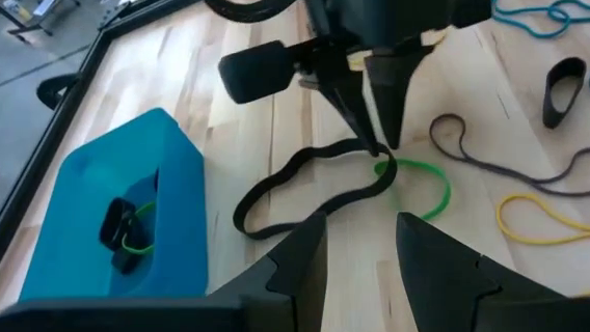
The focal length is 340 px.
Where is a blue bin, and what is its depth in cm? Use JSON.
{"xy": [108, 169], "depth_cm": 36.2}
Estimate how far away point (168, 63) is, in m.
0.514
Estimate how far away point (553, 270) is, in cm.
20.1
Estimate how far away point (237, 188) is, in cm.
32.7
